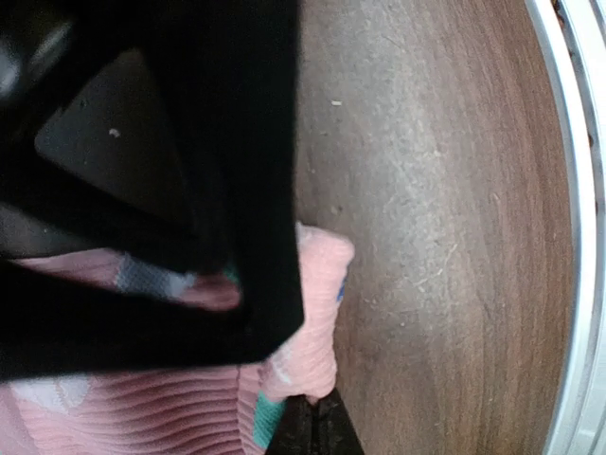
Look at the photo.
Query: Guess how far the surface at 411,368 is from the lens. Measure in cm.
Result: Roughly 10.1 cm.
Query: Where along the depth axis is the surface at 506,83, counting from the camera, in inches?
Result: The camera is 3.4 in from the surface at 506,83.
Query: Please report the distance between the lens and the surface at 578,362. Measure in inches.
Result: I'd say 4.1 in.
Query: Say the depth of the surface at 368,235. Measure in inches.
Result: Estimated at 3.7 in.
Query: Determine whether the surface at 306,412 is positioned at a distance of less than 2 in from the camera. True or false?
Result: False.
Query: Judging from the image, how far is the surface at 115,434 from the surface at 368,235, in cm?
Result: Around 12.0 cm, point to point.
